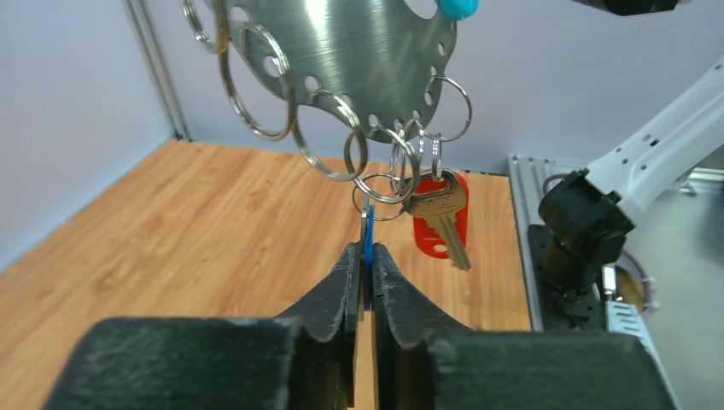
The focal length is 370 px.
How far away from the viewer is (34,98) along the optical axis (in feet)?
1.788

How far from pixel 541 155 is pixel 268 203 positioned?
530mm

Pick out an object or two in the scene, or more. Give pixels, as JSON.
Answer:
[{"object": "red tag", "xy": [429, 237]}, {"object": "blue-tagged key", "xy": [365, 229]}]

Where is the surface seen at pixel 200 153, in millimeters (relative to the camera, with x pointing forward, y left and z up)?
(751, 344, 113)

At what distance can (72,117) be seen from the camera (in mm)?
605

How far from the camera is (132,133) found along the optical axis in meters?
0.728

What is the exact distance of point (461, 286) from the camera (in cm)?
48.9

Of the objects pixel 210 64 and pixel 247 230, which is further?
pixel 210 64

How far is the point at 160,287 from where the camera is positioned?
0.486 meters

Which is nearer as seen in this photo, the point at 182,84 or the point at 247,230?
the point at 247,230

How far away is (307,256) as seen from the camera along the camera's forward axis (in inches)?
20.83

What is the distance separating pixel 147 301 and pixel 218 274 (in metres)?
0.089

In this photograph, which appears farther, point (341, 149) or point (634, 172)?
point (341, 149)

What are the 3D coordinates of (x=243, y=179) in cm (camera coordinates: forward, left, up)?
(67.8, 23.0, 5.3)

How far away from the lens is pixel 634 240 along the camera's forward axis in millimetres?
551

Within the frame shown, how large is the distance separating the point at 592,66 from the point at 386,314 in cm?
69.8

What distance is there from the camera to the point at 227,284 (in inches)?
19.35

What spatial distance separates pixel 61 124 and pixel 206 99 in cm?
27.0
